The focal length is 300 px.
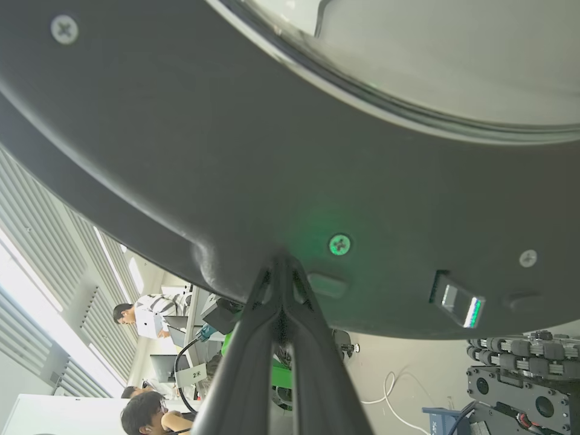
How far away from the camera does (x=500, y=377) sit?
371 millimetres

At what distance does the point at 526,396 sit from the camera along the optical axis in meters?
0.34

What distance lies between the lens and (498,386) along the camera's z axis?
0.37 meters

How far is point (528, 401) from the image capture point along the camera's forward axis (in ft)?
1.09
